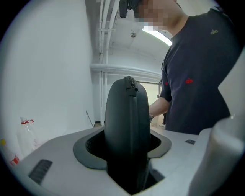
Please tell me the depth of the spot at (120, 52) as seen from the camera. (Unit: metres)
2.17 m
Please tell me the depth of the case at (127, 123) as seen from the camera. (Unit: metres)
0.07 m
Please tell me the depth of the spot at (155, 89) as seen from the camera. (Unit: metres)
3.21 m
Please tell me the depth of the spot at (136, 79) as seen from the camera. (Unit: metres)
2.77 m
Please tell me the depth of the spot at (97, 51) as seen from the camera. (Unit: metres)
1.83 m
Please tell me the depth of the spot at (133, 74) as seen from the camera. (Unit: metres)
2.48 m
